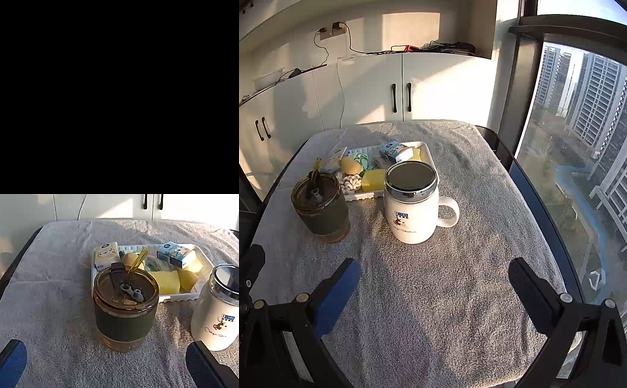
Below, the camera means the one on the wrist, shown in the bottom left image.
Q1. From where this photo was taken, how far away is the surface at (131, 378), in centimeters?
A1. about 28.9cm

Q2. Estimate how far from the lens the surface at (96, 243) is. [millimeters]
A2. about 589mm

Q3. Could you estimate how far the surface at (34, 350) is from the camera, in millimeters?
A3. about 318mm

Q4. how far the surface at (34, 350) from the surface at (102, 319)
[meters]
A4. about 0.135m

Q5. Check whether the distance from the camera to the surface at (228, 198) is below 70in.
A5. yep

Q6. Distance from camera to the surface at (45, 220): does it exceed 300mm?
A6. yep

